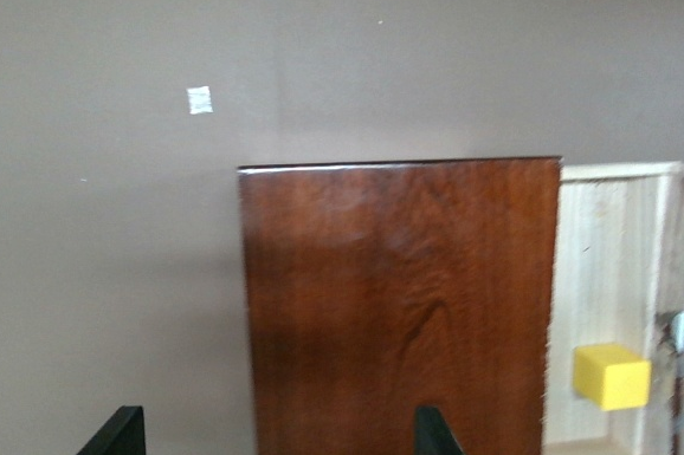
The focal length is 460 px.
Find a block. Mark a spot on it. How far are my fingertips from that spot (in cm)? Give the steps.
Where the fingertips would meet: at (280, 418), depth ≈ 16.4 cm
Block: at (611, 375), depth ≈ 45.6 cm
Forward = object depth - fingertip depth = 45.6 - 16.4 = 29.2 cm
Right of the fingertips ≈ 31.3 cm
Down from the fingertips ≈ 6.8 cm
Distance = √(forward² + right² + down²) = √(29.2² + 31.3² + 6.8²) = 43.3 cm
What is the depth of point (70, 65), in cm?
51.3
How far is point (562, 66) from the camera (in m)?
0.553
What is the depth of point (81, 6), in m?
0.503
